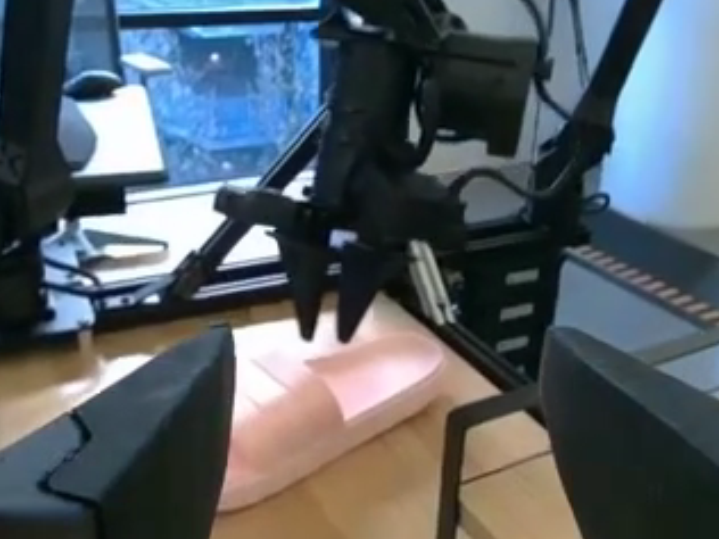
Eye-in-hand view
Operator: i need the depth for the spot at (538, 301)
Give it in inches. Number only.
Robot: 35.2
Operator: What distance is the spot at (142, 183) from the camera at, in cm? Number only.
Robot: 91.5
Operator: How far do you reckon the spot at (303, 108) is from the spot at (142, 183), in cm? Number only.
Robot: 279.9
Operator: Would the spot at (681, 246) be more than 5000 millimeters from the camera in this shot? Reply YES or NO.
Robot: NO
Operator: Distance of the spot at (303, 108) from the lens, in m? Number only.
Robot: 3.626
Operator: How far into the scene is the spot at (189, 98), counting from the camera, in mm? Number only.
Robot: 3352
